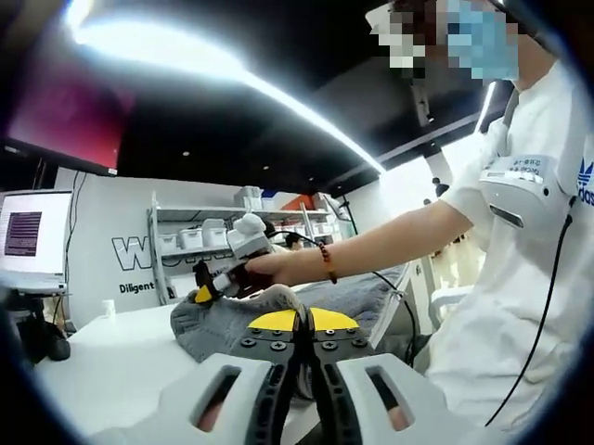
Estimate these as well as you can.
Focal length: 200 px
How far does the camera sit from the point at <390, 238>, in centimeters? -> roughly 26 cm
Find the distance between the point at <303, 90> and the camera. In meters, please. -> roughly 2.09 m
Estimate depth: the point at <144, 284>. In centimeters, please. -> roughly 192 cm
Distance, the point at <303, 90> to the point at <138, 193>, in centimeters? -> roughly 276 cm
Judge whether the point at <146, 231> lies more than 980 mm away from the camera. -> yep
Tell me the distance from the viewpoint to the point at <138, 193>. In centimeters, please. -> roughly 219 cm
